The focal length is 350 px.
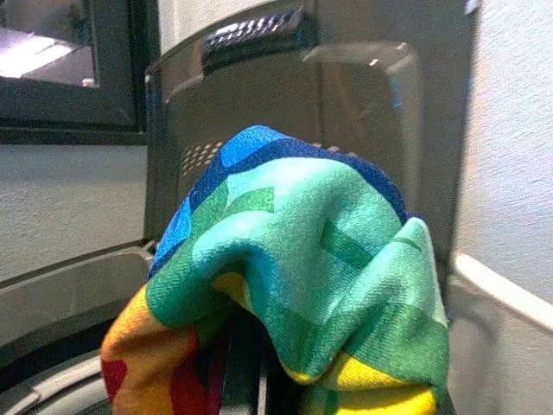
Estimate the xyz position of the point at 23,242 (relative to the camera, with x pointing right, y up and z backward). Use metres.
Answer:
(-0.423, -0.065, -0.581)

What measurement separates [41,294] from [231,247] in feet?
1.647

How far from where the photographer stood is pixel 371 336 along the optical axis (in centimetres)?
6.0

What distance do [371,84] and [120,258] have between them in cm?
39.8

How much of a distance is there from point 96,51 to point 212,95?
1.398 feet

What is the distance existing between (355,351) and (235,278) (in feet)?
0.081

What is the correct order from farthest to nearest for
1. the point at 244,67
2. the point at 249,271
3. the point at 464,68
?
the point at 244,67 → the point at 464,68 → the point at 249,271

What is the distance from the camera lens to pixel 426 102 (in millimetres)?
296

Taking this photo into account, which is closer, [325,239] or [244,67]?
[325,239]

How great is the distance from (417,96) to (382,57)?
0.157 feet

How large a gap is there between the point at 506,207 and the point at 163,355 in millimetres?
338

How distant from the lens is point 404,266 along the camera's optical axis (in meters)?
0.062

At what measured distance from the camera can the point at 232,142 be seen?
0.280ft

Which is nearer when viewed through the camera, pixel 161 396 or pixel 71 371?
pixel 161 396

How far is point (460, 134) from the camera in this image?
0.965 ft

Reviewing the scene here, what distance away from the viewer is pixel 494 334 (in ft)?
1.085

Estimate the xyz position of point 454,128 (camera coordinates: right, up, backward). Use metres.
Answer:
(0.150, 0.064, -0.294)

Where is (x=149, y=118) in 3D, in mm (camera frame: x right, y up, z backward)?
(-202, 136, -554)

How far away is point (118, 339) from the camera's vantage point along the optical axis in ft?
0.232

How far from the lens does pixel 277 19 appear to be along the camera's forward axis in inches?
14.41

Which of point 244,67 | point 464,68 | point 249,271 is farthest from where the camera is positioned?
point 244,67

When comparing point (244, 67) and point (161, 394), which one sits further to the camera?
point (244, 67)

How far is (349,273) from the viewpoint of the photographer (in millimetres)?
64
